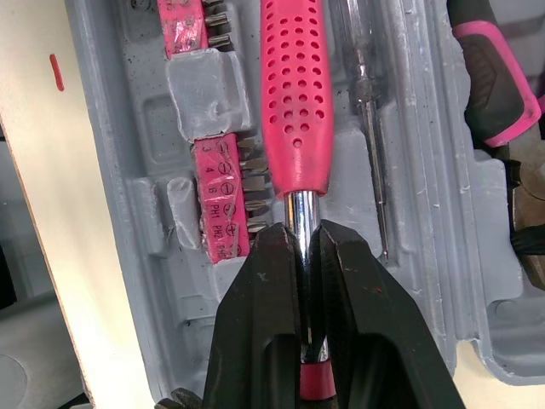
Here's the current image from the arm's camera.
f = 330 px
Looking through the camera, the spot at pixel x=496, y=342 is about 123 mm away.
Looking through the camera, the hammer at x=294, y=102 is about 98 mm away.
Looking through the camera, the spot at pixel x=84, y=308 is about 154 mm away.
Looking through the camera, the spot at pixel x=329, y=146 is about 101 mm away.
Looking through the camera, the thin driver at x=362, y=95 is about 116 mm away.
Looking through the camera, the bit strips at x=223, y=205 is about 127 mm away.
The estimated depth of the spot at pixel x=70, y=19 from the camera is 128 mm.
